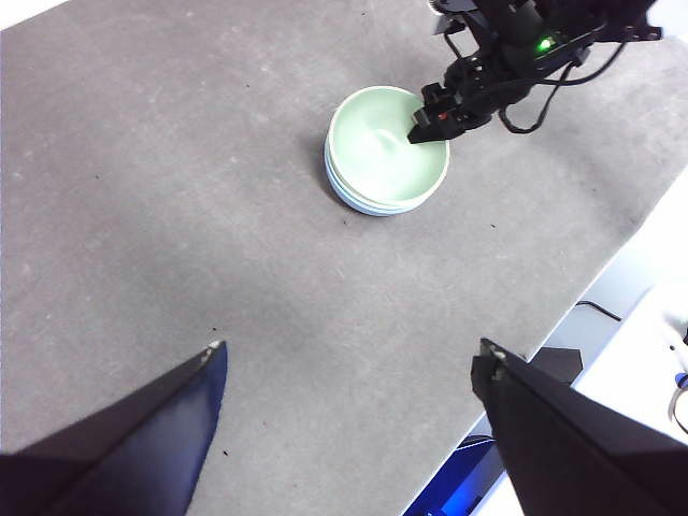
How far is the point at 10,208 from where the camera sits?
55.2cm

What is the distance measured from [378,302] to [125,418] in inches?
18.10

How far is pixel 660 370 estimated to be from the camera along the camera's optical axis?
0.53 metres

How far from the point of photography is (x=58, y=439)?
0.08 meters

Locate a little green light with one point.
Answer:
(546,44)

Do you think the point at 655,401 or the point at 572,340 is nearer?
the point at 655,401

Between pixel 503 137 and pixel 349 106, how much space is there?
0.24 meters

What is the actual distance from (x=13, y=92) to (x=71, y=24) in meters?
0.14

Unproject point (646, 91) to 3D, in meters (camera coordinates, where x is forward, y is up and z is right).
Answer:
(0.744, 0.254, 0.447)

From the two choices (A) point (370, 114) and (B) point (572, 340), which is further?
(B) point (572, 340)

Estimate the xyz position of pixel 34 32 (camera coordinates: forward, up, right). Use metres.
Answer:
(0.675, 0.314, -0.439)

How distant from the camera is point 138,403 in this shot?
94mm

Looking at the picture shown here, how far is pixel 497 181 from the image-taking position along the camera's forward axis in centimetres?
63.8

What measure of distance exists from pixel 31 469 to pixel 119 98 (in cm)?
67.5

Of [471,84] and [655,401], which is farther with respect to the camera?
[655,401]

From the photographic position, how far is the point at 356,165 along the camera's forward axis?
1.864ft

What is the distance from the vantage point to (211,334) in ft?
1.67

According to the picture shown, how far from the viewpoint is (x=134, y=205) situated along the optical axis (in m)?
0.57
